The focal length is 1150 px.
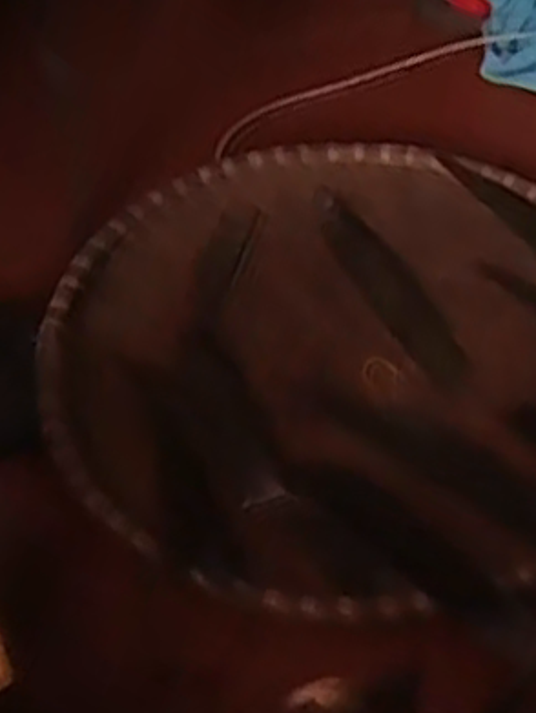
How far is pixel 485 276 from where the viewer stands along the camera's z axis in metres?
0.686

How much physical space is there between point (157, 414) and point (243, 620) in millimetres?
148

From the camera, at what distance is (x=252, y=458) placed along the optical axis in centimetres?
61.7

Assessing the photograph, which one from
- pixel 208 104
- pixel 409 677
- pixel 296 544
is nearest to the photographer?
pixel 409 677

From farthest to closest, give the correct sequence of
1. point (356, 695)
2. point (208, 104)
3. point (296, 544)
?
1. point (208, 104)
2. point (296, 544)
3. point (356, 695)

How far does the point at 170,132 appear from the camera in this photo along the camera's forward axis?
0.974m

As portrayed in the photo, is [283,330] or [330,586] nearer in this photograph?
[330,586]

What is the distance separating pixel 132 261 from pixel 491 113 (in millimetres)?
281

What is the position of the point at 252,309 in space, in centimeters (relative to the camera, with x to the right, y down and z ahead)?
(-0.9, -2.9, 69.6)

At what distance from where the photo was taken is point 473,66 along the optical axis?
2.700 feet

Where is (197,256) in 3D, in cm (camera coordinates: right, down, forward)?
(-4.3, -6.2, 71.9)

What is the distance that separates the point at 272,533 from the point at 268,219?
241mm

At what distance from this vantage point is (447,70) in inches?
31.78

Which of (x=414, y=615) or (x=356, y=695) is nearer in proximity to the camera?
(x=356, y=695)

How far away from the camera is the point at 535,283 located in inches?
26.89

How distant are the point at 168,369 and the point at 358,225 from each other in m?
0.160

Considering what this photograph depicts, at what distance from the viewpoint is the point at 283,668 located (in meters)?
0.515

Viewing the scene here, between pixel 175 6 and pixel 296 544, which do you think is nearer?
pixel 296 544

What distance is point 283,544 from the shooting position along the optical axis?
558 mm

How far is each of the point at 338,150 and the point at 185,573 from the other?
0.326 metres

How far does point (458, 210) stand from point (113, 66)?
39.8 cm

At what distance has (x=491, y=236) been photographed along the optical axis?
0.707 meters

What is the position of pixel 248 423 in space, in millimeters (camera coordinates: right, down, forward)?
(-10, 38, 641)
